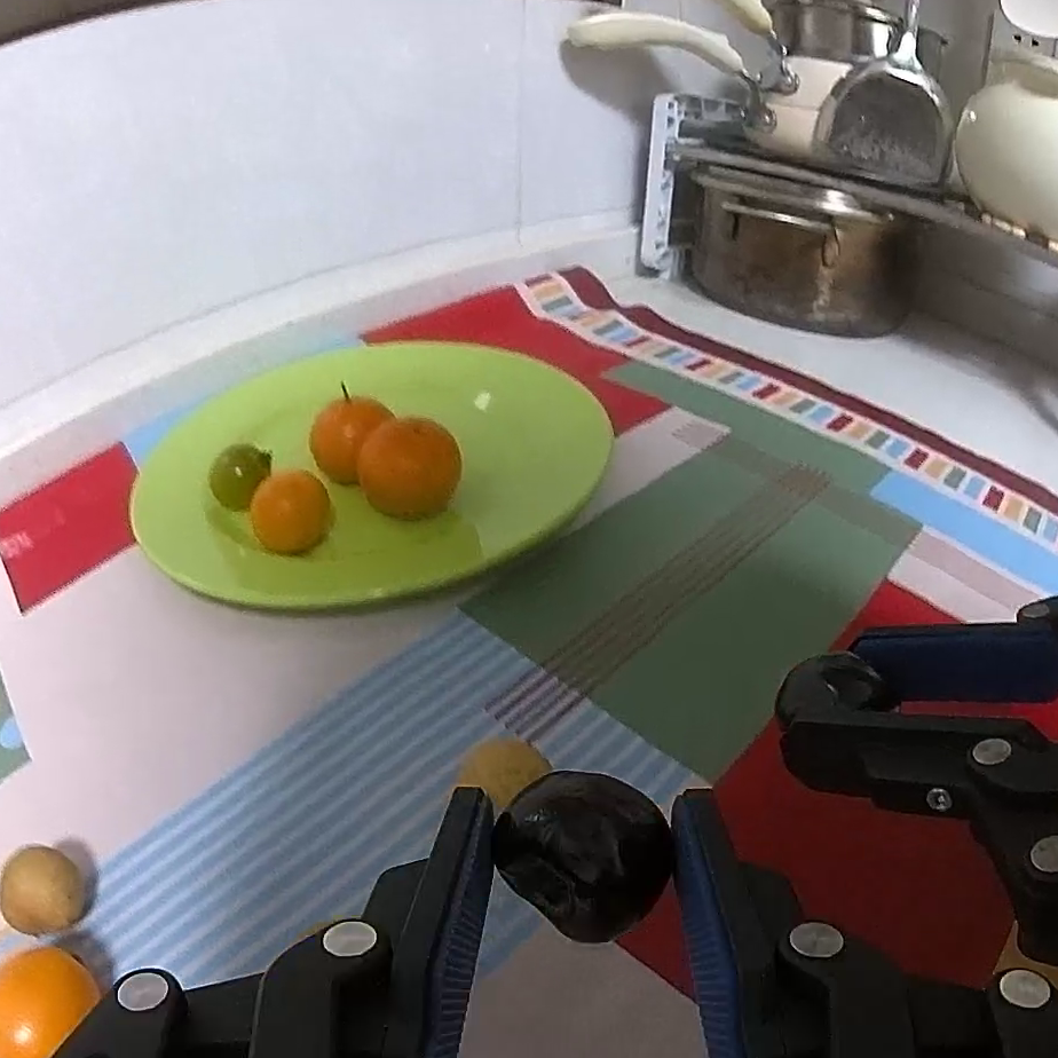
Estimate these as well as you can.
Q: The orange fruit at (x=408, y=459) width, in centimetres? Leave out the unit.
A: 4.0
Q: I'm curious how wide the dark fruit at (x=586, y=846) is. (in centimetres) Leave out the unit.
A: 2.9
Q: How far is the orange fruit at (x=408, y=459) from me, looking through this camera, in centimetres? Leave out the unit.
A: 25.3
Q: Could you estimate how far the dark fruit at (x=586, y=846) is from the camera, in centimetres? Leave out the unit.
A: 10.9
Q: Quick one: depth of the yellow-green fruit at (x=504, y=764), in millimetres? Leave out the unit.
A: 171
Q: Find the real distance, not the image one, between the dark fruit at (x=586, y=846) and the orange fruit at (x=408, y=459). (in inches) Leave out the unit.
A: 7.3
